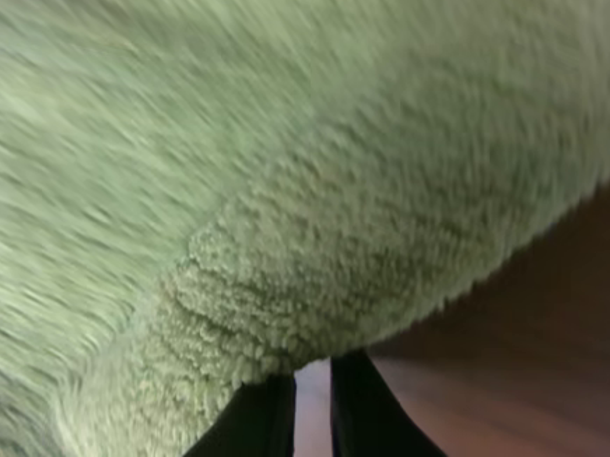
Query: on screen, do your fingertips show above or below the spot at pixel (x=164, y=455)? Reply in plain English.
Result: The fingertips appear above the spot at pixel (x=164, y=455) in the image.
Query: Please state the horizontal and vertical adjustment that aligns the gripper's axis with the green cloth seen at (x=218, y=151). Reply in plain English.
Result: To line the gripper up with the green cloth seen at (x=218, y=151) in its own frame, it should move 1.7 cm to the left and 4.3 cm up.
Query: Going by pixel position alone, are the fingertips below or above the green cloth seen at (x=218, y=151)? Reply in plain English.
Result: In the photo, the fingertips are below the green cloth seen at (x=218, y=151).
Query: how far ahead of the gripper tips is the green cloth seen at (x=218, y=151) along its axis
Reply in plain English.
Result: The axial distance from the jaws to the green cloth seen at (x=218, y=151) is 1.5 cm.
